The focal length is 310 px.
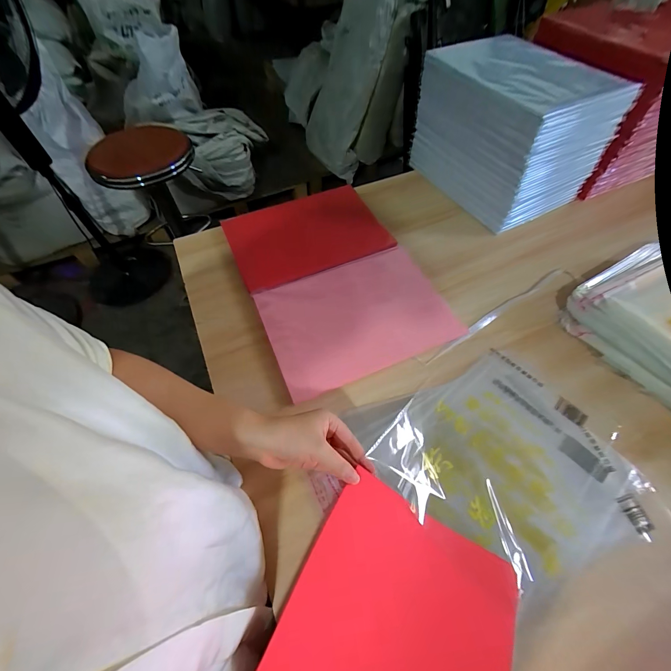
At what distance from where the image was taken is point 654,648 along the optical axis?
12.20 inches

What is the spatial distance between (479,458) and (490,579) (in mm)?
126

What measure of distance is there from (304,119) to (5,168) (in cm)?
156.9

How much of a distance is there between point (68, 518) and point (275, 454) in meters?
0.182

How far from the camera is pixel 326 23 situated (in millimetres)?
1862

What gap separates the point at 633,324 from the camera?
0.459 m

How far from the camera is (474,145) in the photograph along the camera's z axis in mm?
624

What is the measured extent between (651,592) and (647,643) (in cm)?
4.7

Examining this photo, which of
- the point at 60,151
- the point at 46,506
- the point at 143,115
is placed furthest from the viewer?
the point at 143,115

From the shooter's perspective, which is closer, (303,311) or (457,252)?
(303,311)

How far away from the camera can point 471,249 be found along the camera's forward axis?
618 mm

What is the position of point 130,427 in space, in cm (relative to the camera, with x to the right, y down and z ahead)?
(-16.8, 7.6, 25.8)

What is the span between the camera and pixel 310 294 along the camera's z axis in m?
0.548

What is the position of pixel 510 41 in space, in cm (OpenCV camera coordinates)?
(35.6, -59.9, 63.8)

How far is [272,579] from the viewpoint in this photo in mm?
344

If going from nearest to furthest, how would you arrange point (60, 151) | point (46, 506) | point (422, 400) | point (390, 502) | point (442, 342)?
1. point (46, 506)
2. point (390, 502)
3. point (422, 400)
4. point (442, 342)
5. point (60, 151)

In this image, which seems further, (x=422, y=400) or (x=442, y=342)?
(x=442, y=342)

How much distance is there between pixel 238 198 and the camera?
1721 millimetres

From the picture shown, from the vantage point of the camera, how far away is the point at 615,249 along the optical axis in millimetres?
623

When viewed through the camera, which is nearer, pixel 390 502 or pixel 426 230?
pixel 390 502

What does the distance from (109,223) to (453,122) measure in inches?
68.30

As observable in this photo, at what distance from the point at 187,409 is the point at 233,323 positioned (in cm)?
22.1

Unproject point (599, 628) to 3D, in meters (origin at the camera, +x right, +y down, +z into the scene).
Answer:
(0.268, 0.297, 0.318)
